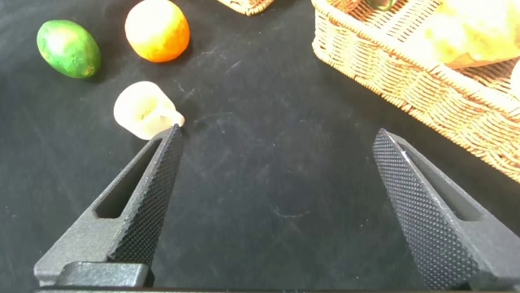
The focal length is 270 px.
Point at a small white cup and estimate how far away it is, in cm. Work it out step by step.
Pixel: (145, 111)
Opposite edges: (128, 130), (166, 96)
Span in pixels = sqrt((166 - 128)^2 + (130 - 96)^2) = 51 px
Physical span: about 5.3 cm
Depth = focal length * physical span / span in pixels = 270 * 5.3 / 51 = 28.1 cm
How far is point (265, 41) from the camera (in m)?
0.32
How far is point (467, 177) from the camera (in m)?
0.22
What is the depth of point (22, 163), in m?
0.33
